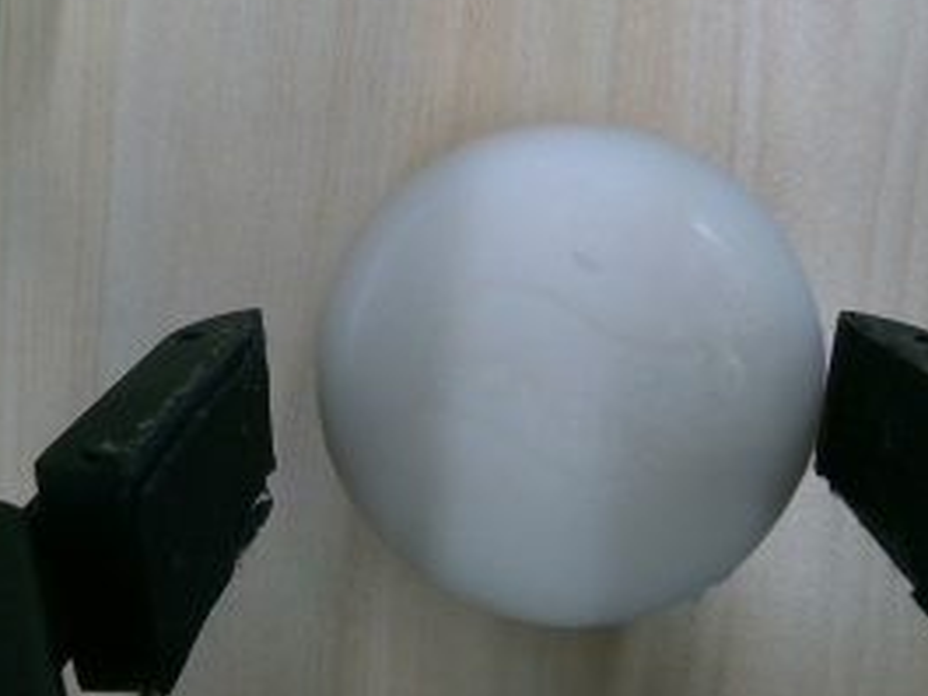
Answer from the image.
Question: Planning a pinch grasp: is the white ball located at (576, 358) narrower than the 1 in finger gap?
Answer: No

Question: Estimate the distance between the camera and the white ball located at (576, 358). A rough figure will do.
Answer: Roughly 4 in

